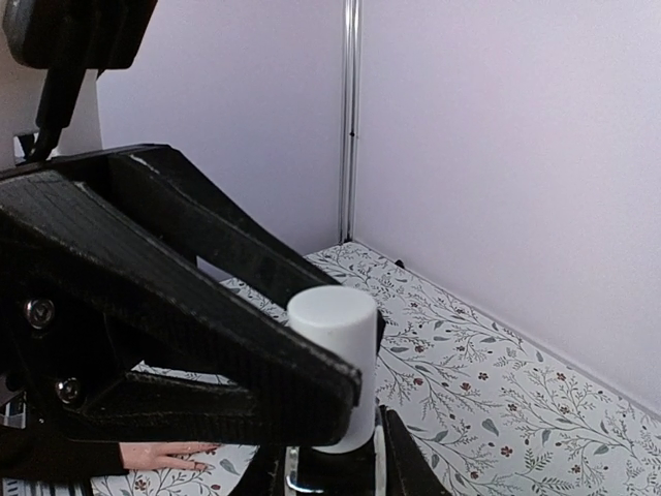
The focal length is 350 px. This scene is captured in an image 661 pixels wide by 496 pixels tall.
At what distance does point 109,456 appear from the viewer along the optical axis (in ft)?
1.026

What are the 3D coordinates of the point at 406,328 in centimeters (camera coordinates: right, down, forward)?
(13.4, 14.6, 60.7)

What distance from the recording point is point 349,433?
67 millimetres

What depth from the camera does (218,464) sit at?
1.170 ft

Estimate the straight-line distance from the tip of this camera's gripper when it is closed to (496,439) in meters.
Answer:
0.417

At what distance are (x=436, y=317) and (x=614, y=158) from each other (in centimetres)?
42.0

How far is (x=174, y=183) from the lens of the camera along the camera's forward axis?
0.254 feet

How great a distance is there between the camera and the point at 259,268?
7.1cm

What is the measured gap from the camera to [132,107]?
1.794 ft

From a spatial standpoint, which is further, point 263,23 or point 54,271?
point 263,23

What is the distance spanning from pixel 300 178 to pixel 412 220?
0.284 m

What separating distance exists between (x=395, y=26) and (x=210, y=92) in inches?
16.52

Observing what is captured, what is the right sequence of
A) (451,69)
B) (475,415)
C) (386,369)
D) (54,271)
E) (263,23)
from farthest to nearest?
(263,23)
(451,69)
(386,369)
(475,415)
(54,271)

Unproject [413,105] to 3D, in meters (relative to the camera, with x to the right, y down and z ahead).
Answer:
(0.173, -0.294, 0.687)

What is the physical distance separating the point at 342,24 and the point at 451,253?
59.5 centimetres

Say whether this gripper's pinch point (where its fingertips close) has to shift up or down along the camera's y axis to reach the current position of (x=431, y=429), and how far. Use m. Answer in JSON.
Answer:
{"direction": "down", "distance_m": 0.190}

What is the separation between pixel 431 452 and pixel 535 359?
27.2cm

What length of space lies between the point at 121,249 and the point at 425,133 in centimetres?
71.1

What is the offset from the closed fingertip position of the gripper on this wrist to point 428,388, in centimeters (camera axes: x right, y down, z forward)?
(14.2, 15.7, 38.6)

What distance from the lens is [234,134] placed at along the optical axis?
2.277 feet

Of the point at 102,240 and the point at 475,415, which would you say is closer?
the point at 102,240

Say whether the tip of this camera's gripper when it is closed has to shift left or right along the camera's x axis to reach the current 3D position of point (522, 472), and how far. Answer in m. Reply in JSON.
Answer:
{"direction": "right", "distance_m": 0.237}

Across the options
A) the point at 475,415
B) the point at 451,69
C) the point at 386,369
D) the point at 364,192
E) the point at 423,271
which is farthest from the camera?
the point at 364,192

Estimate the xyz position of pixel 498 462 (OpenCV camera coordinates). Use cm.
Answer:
(21.1, 27.3, 35.3)

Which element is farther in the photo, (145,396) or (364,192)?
(364,192)

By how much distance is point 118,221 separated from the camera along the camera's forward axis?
0.185 ft

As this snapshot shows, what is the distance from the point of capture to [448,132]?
63.7 cm
